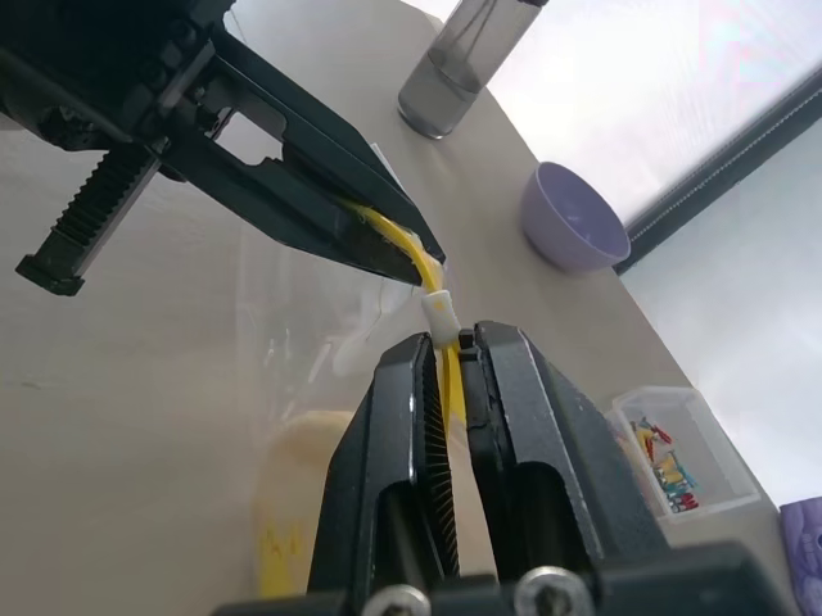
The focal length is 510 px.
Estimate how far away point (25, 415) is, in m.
0.191
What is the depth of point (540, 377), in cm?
7.3
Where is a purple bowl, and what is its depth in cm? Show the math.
Pixel: (560, 236)
Edges: (526, 186), (614, 262)
Span in pixels = √((614 - 526)² + (262 - 186)²) = 116 px
True span ≈ 12.4 cm
Depth = focal length × true span / span in pixels = 510 × 12.4 / 116 = 54.5 cm
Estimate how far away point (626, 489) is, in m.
0.060
